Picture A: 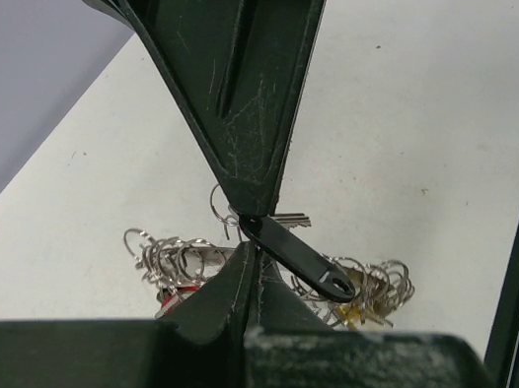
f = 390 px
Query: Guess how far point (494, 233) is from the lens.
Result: 425 mm
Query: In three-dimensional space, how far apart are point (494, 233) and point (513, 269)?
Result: 44 mm
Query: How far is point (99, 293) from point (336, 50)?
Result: 499 mm
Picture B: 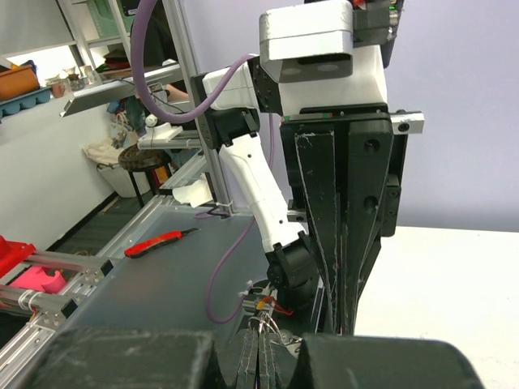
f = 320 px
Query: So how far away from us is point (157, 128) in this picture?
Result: 1230 mm
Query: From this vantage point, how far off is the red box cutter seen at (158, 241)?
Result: 753 mm
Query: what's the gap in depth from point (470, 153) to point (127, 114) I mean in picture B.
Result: 1420 mm
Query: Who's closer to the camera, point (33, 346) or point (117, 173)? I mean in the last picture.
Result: point (33, 346)
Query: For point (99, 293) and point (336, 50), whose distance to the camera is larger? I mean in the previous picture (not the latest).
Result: point (336, 50)
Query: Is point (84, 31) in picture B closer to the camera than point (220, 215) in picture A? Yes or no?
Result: no
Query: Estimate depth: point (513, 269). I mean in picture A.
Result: 404 mm
